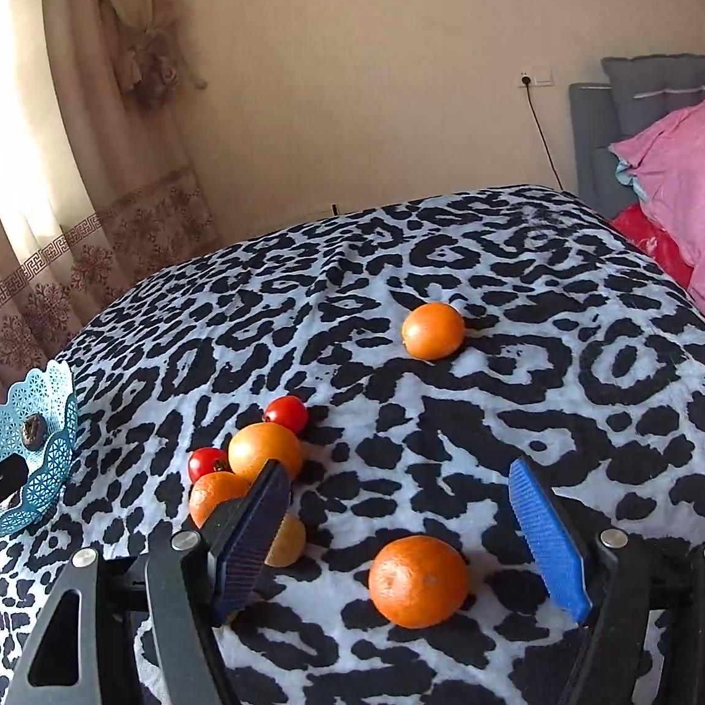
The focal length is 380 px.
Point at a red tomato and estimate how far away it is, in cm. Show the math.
Pixel: (287, 412)
Edges: (268, 404), (308, 420)
Apparent size = sqrt((308 - 268)**2 + (420 - 404)**2) = 43 px
Physical size ~ 2.7 cm
Distance = focal length * physical size / apparent size = 380 * 2.7 / 43 = 23.9 cm
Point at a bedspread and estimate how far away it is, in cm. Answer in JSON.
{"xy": [589, 367], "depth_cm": 21.7}
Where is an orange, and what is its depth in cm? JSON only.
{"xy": [418, 576], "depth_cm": 12.2}
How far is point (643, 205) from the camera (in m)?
1.114
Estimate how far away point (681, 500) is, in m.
0.139
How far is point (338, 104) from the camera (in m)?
1.277
